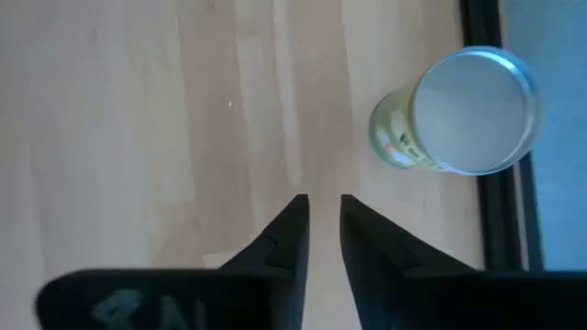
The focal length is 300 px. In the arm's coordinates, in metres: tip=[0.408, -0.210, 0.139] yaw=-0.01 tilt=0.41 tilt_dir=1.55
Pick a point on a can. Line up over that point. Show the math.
Can: at (455, 124)
Where the gripper would land: (304, 194)
Gap right in the image ≈ 0.077 m
Gap up in the image ≈ 0.042 m
Image right, in the arm's axes = (cos(yaw), sin(yaw)) = (cos(-0.01), sin(-0.01)) = (1.000, -0.010)
Image up, in the arm's axes = (-sin(yaw), cos(yaw)) = (0.010, 1.000)
Move = gap right × image right + gap up × image up = 0.077 × (1.000, -0.010) + 0.042 × (0.010, 1.000) = (0.077, 0.041) m
Target = tip + move = (0.408, -0.210) + (0.077, 0.041) = (0.485, -0.169) m
Length of the move = √(0.077² + 0.041²) = 0.087 m
Lined up before the move (within 0.02 m)? 0.087 ≥ 0.02, so no
